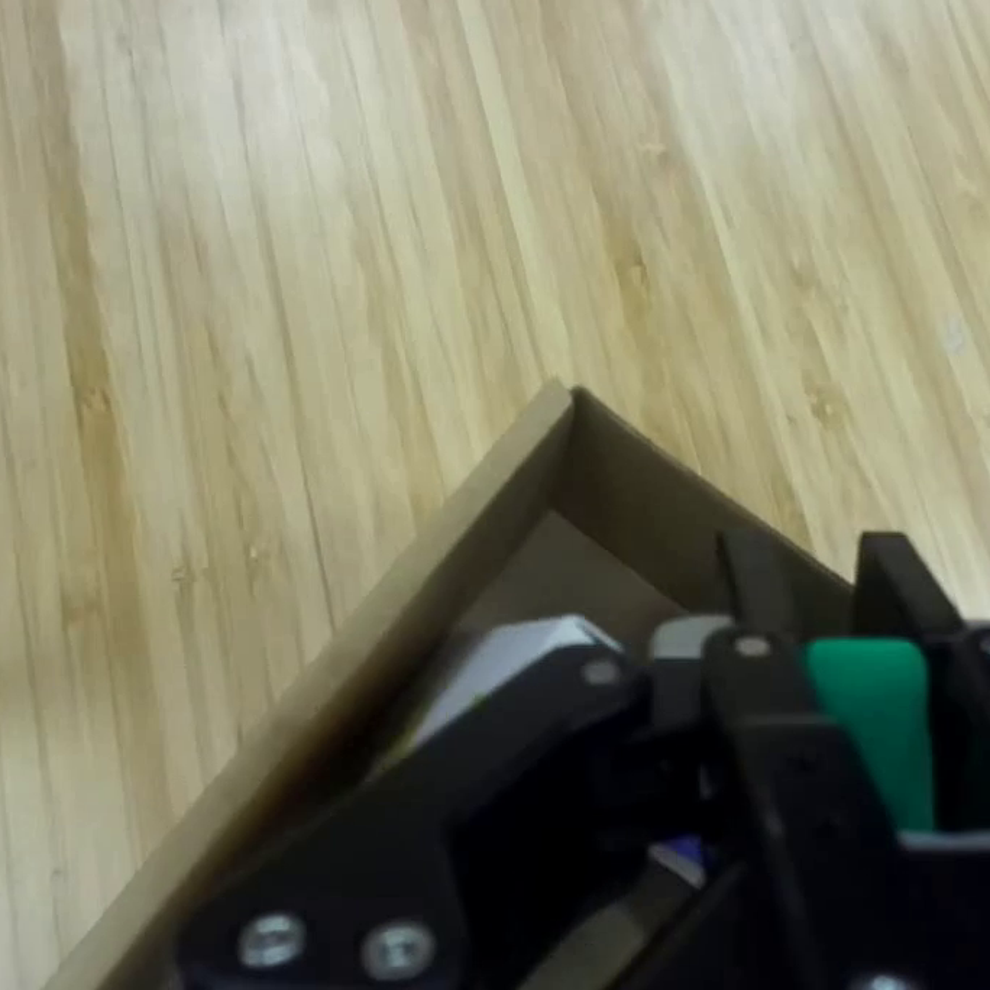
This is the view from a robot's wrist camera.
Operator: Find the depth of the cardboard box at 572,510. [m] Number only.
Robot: 0.244
